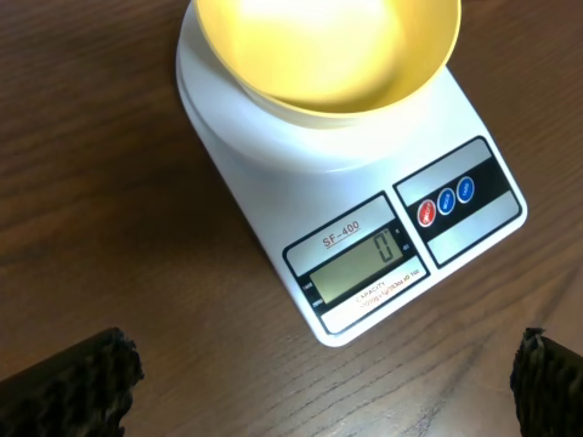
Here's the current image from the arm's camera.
Give me the range from the camera to the spot at pixel [85, 71]. Answer in millimetres.
=> 248 mm
If I'm looking through this camera, how far away is the spot at pixel [123, 277], in millimetres?
=> 227 mm
From where this photo was taken, how far away is the spot at pixel [369, 251], in millimetres?
=> 216 mm
